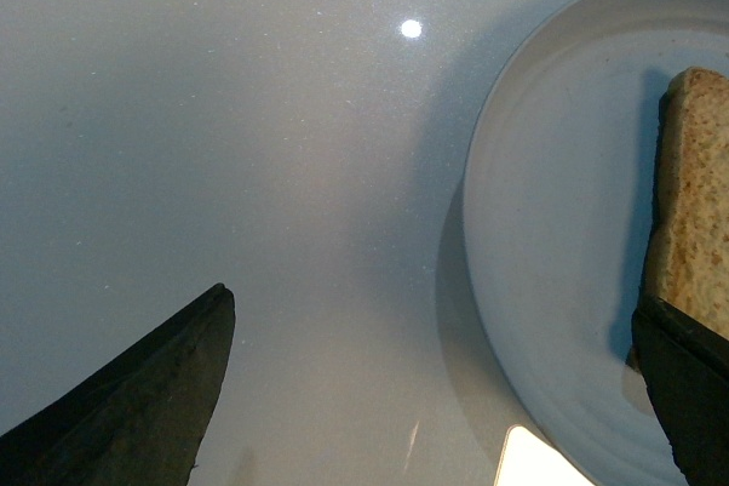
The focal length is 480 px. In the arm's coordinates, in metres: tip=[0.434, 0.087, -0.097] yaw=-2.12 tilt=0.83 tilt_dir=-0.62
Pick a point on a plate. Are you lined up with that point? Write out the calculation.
Plate: pixel (557, 209)
Going straight down, the gripper lands at: (390, 325)
Offset right in the picture ≈ 0.061 m
Offset up in the picture ≈ 0.043 m
Picture right, in the arm's axes = (cos(yaw), sin(yaw)) = (cos(-2.12), sin(-2.12)) = (-0.522, -0.853)
Picture up, in the arm's axes = (-sin(yaw), cos(yaw)) = (0.853, -0.522)
Move = offset right × picture right + offset up × picture up = 0.061 × (-0.522, -0.853) + 0.043 × (0.853, -0.522) = (0.005, -0.074) m
Target = tip + move = (0.434, 0.087) + (0.005, -0.074) = (0.439, 0.013) m
Distance to move = √(0.005² + (-0.074)²) = 0.074 m
Lined up (within 0.02 m)? 0.074 ≥ 0.02, so no
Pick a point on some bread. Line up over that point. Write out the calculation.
Bread: pixel (721, 221)
Going straight down, the gripper lands at: (390, 325)
Offset right in the picture ≈ 0.105 m
Offset up in the picture ≈ 0.033 m
Picture right, in the arm's axes = (cos(yaw), sin(yaw)) = (cos(-2.12), sin(-2.12)) = (-0.522, -0.853)
Picture up, in the arm's axes = (-sin(yaw), cos(yaw)) = (0.853, -0.522)
Move = offset right × picture right + offset up × picture up = 0.105 × (-0.522, -0.853) + 0.033 × (0.853, -0.522) = (-0.027, -0.107) m
Target = tip + move = (0.434, 0.087) + (-0.027, -0.107) = (0.407, -0.020) m
Distance to move = √((-0.027)² + (-0.107)²) = 0.110 m
Lined up to begin with (within 0.02 m)? 0.110 ≥ 0.02, so no
